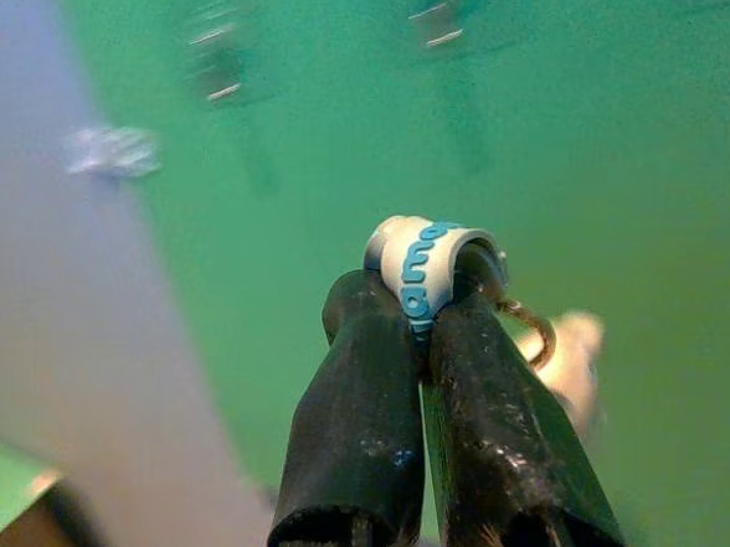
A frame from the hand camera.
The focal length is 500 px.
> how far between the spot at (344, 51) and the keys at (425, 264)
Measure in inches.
6.8 inches
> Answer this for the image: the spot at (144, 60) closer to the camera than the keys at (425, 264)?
no
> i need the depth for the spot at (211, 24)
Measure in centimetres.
24.9 centimetres
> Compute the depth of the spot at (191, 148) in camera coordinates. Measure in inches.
11.6 inches
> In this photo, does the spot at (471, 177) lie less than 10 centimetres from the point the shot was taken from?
no
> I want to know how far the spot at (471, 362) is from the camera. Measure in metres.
0.068 metres
